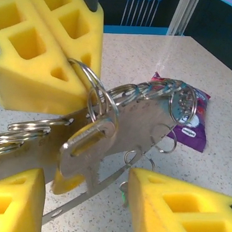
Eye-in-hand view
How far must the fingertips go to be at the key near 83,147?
14 millimetres
